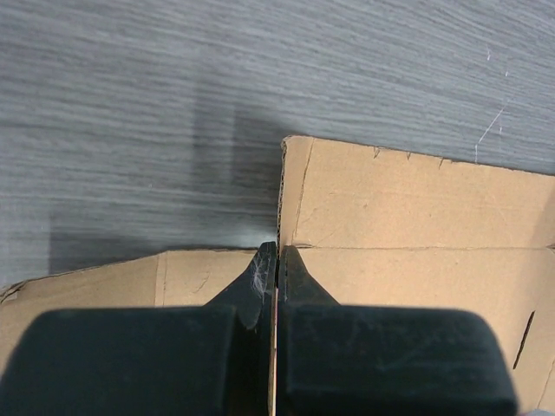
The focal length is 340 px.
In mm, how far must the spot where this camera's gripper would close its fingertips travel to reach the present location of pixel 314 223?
43

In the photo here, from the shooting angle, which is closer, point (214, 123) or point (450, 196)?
point (214, 123)

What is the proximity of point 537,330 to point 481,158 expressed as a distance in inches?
7.72

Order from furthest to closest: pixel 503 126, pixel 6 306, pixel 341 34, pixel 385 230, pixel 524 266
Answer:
pixel 524 266 → pixel 503 126 → pixel 385 230 → pixel 341 34 → pixel 6 306

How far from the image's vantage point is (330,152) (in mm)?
178

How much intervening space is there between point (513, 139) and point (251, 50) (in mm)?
196

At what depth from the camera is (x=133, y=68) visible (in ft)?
0.433

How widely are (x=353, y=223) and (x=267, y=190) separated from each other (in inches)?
2.27

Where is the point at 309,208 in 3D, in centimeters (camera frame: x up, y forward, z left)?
(0.1, 18.2, -1.7)

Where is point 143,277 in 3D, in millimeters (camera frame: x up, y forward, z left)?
(-31, 155, 62)

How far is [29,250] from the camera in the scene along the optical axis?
13.4 centimetres

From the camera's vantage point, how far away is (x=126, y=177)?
0.141m

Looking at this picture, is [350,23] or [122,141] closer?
[122,141]

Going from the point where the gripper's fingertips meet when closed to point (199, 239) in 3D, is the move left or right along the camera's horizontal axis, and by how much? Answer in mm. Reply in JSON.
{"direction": "left", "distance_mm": 35}

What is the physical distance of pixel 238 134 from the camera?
156 millimetres

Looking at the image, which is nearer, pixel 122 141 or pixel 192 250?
pixel 122 141

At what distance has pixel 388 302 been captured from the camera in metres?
0.224

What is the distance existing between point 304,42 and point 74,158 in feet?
0.365

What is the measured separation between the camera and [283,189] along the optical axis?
0.173 meters

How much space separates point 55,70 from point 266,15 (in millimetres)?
87

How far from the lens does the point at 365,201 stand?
0.195 m

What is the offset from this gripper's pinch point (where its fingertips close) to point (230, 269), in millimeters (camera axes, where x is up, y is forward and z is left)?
(-13, 21, 22)

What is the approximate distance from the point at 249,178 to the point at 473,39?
6.20 inches

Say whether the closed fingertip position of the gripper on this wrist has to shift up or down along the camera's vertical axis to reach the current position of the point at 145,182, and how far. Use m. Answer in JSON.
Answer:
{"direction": "up", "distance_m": 0.029}

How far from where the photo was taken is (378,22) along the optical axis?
0.169 metres

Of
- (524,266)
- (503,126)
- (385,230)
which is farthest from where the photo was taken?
(524,266)

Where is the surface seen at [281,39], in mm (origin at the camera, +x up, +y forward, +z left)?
(77, 152, -1)
